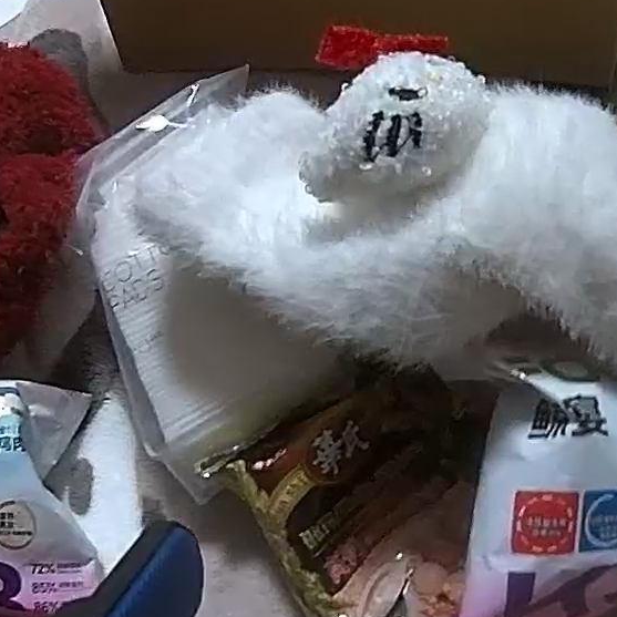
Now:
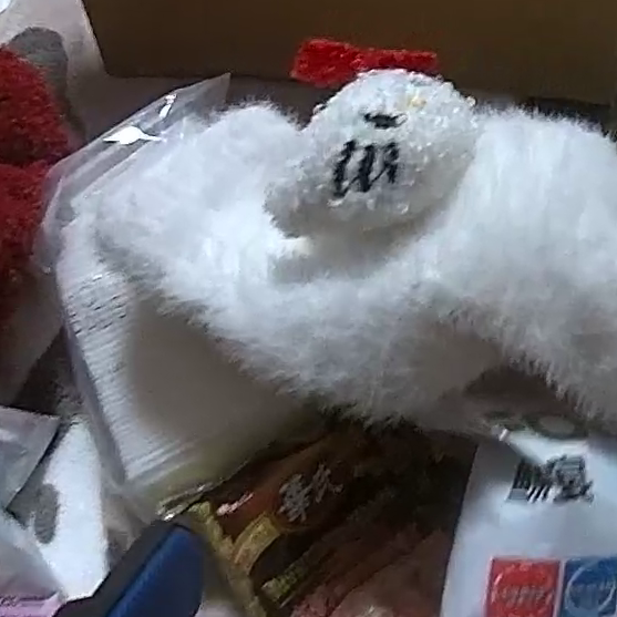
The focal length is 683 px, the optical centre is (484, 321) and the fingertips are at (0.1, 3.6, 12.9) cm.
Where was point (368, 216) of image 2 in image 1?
[396, 178]
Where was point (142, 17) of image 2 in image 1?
[158, 16]
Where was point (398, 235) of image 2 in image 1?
[422, 196]
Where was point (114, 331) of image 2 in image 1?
[150, 303]
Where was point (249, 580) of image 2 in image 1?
[285, 532]
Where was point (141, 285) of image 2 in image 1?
[180, 254]
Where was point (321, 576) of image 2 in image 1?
[352, 527]
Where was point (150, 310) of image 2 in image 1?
[189, 277]
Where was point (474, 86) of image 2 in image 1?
[483, 68]
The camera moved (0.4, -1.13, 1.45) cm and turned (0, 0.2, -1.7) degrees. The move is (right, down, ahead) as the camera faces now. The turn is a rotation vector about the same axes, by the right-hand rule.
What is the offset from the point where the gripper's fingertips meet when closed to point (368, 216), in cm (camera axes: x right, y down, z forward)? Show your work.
In image 1: (396, 178)
Lens distortion: small
Corrected for the turn = (396, 178) rotated by (0, -0.2, 1.7) degrees = (398, 175)
Parallax in y = 175 − 216 = -41 px
Pixels from centre = 175 − 321 = -146 px
Depth = (focal length × move down − pixels from centre × move ahead) ÷ parallax = (683 × (-1.13) − (-146) × 1.45) ÷ (-41) = (-771.79 − (-211.7)) ÷ (-41) = -560.09 ÷ (-41) = 13.7 cm
Right of the camera = (x − centre x) × depth ÷ focal length = (368 − 484) × 13.7 ÷ 683 = -2.3 cm
Down from the camera = (y − centre y) × depth ÷ focal length = (216 − 321) × 13.7 ÷ 683 = -2.1 cm
From the fingertips = (right, down, depth) − fingertips = (-2.3, -2.1, 13.7) − (0.1, 3.6, 12.9) = (-2.4, -5.7, 0.8) cm
If I closed now, would that point be between the fingertips? no
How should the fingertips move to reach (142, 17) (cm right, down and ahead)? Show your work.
In image 1: (158, 16)
Lens distortion: too large to triangulate
Estimated depth ≈ 23.7 cm
Right of the camera ≈ -14.2 cm
Down from the camera ≈ -12.6 cm
From the fingertips = (right, down, depth) − fingertips = (-14.2, -12.6, 23.7) − (0.1, 3.6, 12.9) = (-14.3, -16.2, 10.8) cm
If I closed now, would that point be between the fingertips? no
